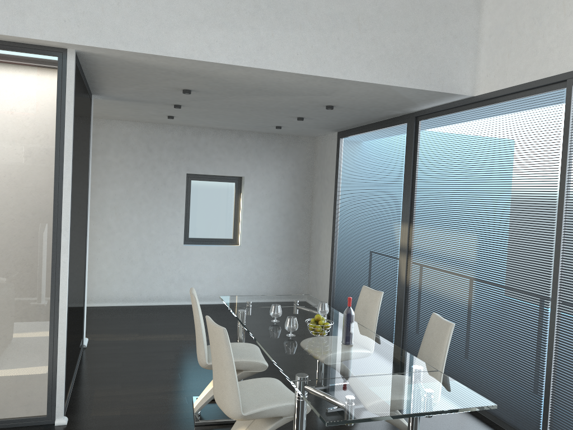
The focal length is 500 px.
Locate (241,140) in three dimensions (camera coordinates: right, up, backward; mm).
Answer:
(-701, 1154, -7723)

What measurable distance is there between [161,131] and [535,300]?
18.2 feet

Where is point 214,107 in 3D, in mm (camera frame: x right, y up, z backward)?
(-822, 1224, -5670)

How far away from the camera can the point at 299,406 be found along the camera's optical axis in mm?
2791

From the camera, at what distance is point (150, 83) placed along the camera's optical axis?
4540 millimetres

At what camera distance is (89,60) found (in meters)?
3.79

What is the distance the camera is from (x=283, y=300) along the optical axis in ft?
15.5

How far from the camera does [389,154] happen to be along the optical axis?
580cm

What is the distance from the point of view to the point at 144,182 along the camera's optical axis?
7311mm

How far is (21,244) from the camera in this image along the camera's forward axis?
11.4ft

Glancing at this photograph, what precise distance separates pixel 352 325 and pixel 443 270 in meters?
1.73

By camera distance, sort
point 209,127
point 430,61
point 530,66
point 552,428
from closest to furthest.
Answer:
1. point 552,428
2. point 530,66
3. point 430,61
4. point 209,127

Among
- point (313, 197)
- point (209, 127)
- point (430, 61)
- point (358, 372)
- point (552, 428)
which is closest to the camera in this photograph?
point (358, 372)

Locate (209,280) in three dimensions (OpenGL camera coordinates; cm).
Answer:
(-119, -101, -769)

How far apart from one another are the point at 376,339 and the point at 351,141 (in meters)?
3.73

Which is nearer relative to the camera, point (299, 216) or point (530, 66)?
point (530, 66)

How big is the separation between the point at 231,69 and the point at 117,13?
0.89 meters

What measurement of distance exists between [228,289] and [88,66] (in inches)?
178

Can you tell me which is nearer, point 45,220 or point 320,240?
point 45,220

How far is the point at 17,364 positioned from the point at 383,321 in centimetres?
378

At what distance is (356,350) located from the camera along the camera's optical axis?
10.8ft

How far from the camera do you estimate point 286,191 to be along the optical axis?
315 inches

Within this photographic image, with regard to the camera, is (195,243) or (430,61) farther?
(195,243)
